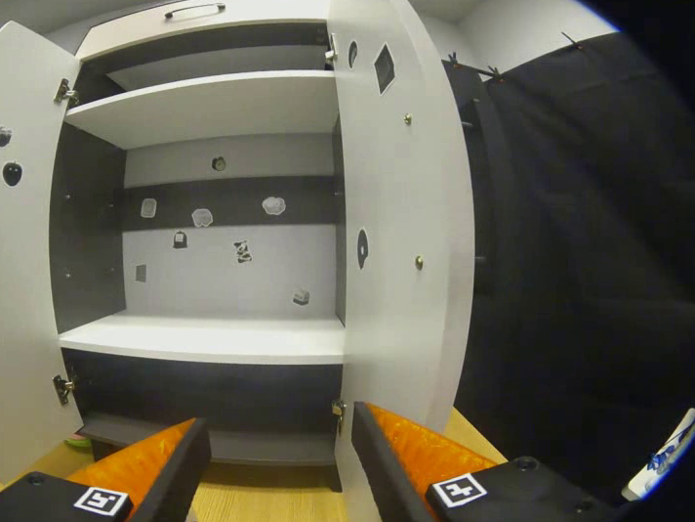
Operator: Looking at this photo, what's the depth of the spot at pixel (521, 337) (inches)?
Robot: around 40 in
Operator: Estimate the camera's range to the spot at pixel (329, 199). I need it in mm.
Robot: around 779 mm
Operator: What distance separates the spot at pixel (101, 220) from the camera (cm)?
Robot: around 55 cm
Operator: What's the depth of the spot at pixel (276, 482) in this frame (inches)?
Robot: around 20 in
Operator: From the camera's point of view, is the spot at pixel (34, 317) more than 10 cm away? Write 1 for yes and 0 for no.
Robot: 1
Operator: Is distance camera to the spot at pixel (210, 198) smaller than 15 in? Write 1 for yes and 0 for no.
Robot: 0
